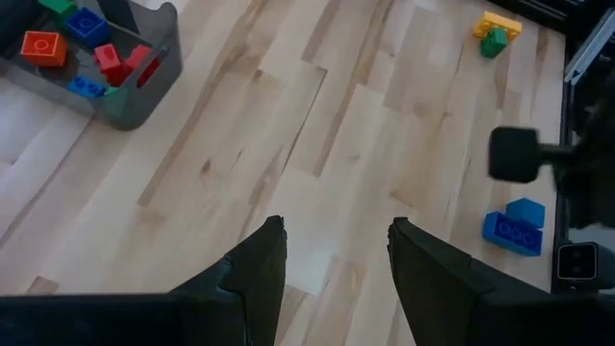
> Set the gripper width for the blue block at <509, 232>: how wide is it?
a. 4 centimetres
b. 2 centimetres
c. 1 centimetre
a. 4 centimetres
